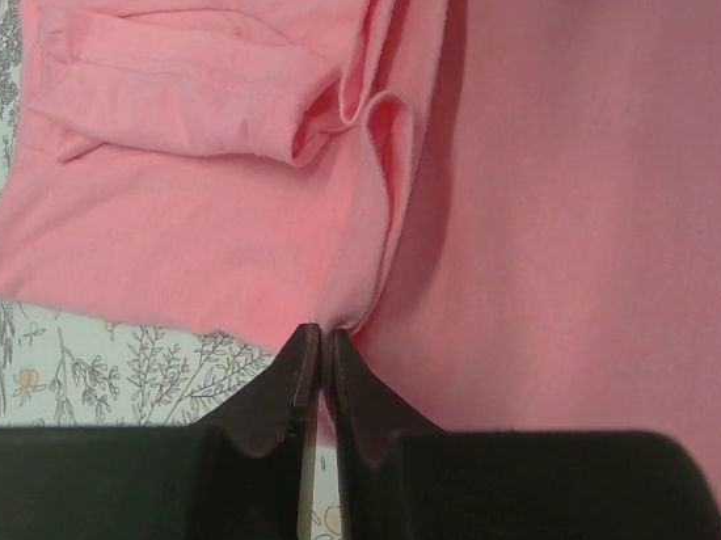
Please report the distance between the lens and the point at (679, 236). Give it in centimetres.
That's 13.6 centimetres.

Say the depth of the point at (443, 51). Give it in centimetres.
About 16.3 centimetres from the camera.

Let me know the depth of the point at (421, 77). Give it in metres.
About 0.158 metres from the camera.

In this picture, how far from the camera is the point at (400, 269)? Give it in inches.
Looks like 6.5 inches.

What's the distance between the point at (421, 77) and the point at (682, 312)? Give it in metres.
They're about 0.097 metres apart.

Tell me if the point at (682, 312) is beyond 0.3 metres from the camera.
no

